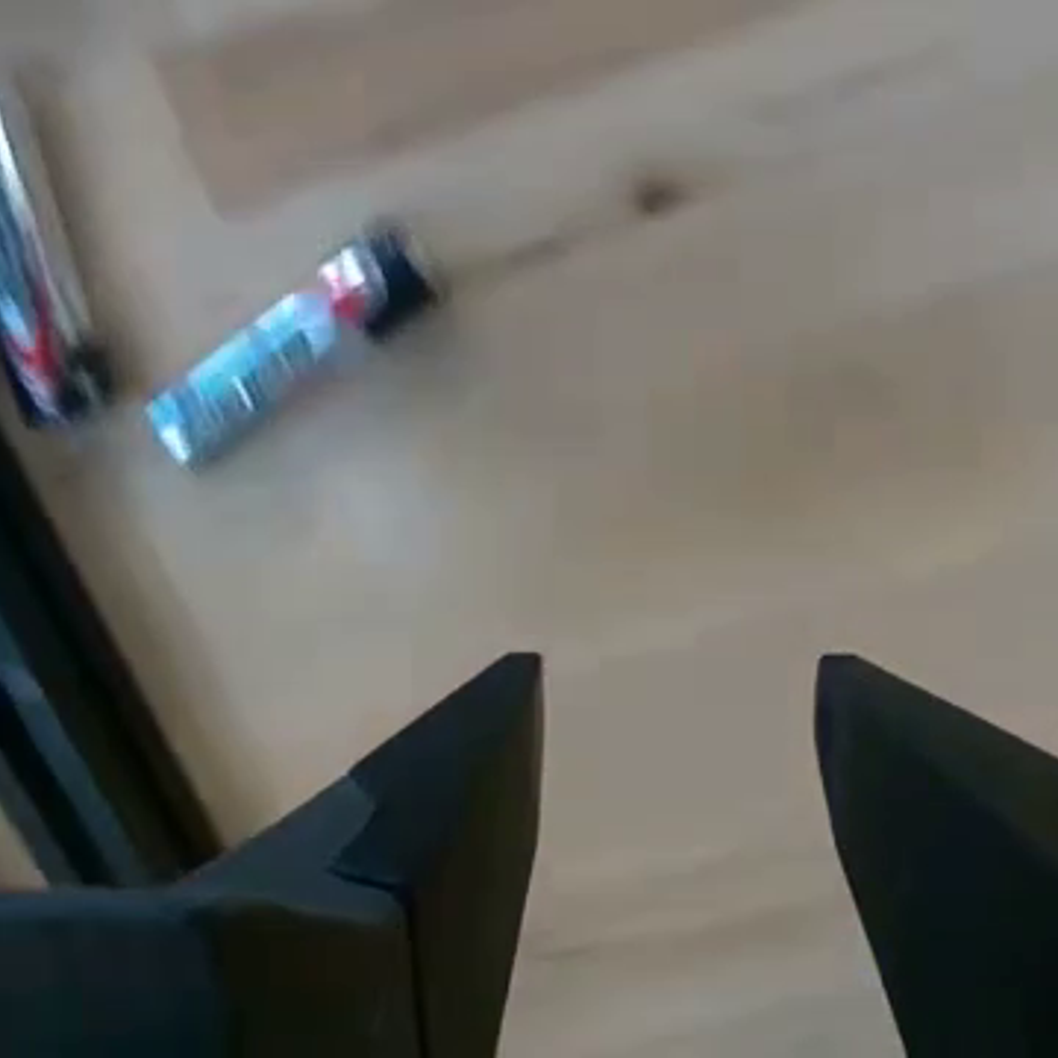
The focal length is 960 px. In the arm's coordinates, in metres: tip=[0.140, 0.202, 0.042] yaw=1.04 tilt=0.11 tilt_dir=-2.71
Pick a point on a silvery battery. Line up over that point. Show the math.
Silvery battery: at (1, 207)
Spot straight below the gripper: (694, 560)
Error right in the image ≈ -0.103 m
Error up in the image ≈ 0.057 m
Image right, in the arm's axes = (cos(yaw), sin(yaw)) = (cos(1.04), sin(1.04)) = (0.506, 0.862)
Image up, in the arm's axes = (-sin(yaw), cos(yaw)) = (-0.862, 0.506)
Move = error right * image right + error up * image up = -0.103 * (0.506, 0.862) + 0.057 * (-0.862, 0.506) = (-0.101, -0.060) m
New position = tip + move = (0.140, 0.202) + (-0.101, -0.060) = (0.039, 0.142) m
Distance to move = sqrt((-0.101)^2 + (-0.060)^2) = 0.117 m
Lined up already (within 0.02 m)? 0.117 >= 0.02, so no
